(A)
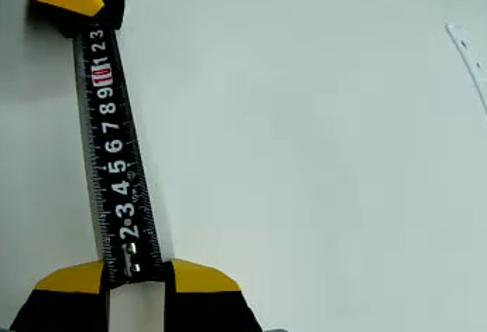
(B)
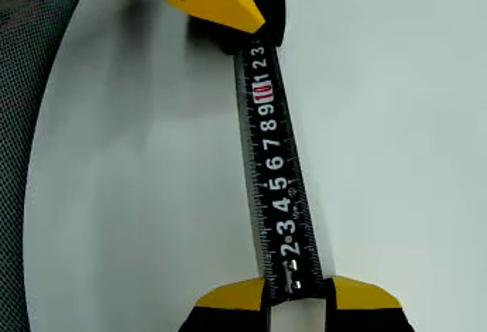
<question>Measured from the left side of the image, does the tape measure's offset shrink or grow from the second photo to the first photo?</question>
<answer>shrink</answer>
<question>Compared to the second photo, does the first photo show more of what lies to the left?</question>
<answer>no</answer>
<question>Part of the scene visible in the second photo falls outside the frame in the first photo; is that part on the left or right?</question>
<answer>left</answer>
